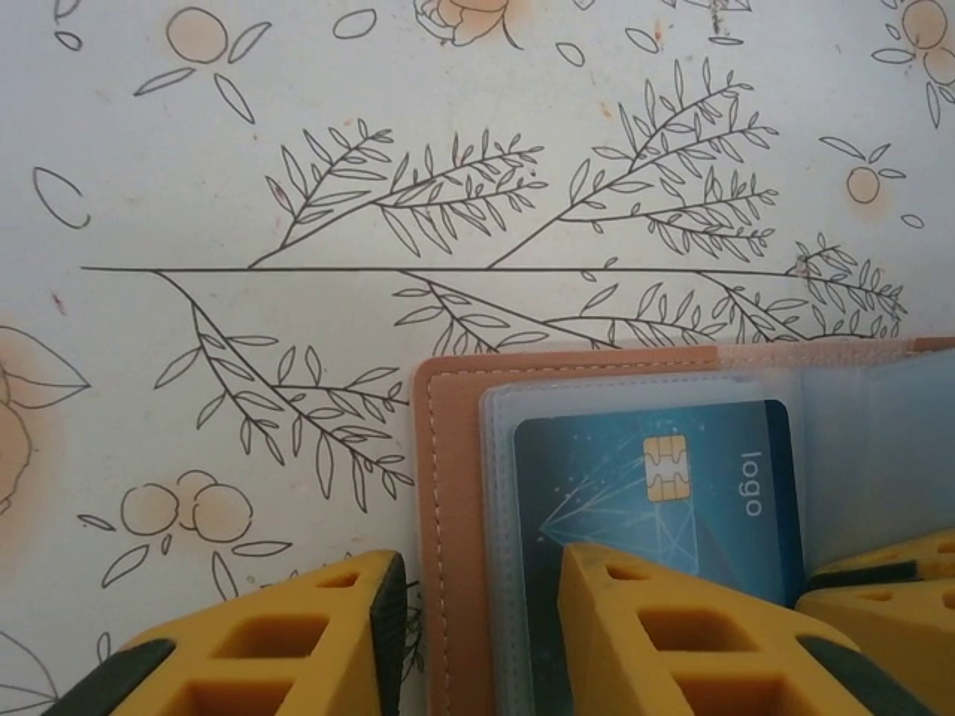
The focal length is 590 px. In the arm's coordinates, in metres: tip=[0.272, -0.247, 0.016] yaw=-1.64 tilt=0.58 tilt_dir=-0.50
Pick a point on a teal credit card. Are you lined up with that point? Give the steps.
Teal credit card: at (688, 488)
Spot straight below the gripper: (477, 570)
Error right in the picture ≈ 0.038 m
Error up in the picture ≈ 0.012 m
Picture right, in the arm's axes = (cos(yaw), sin(yaw)) = (cos(-1.64), sin(-1.64)) = (-0.069, -0.998)
Picture up, in the arm's axes = (-sin(yaw), cos(yaw)) = (0.998, -0.069)
Move = error right · picture right + error up · picture up = 0.038 · (-0.069, -0.998) + 0.012 · (0.998, -0.069) = (0.009, -0.039) m
Target = tip + move = (0.272, -0.247) + (0.009, -0.039) = (0.281, -0.286) m
Distance to move = √(0.009² + (-0.039)²) = 0.040 m
Lined up (within 0.02 m)? 0.040 ≥ 0.02, so no
